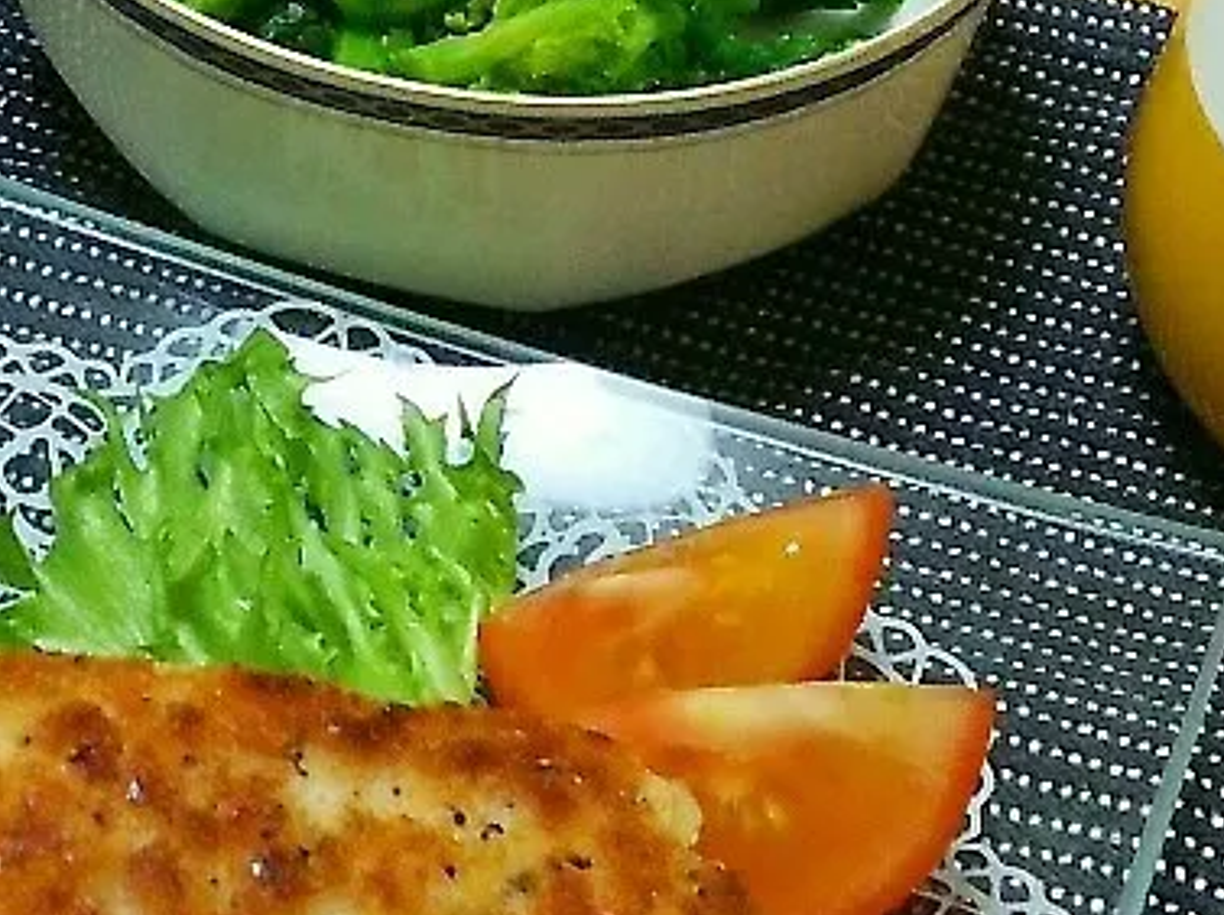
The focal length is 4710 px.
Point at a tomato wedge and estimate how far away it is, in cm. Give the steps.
Location: (819, 790)
Opposite edges: (586, 725), (969, 806)
Apparent span = sqrt((969 - 586)**2 + (806 - 725)**2) = 391 px
Actual span ~ 4.0 cm
Depth = focal length * actual span / apparent span = 4710 * 4.0 / 391 = 48.2 cm
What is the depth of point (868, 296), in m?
0.56
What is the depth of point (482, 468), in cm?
51.4
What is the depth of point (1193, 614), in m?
0.51
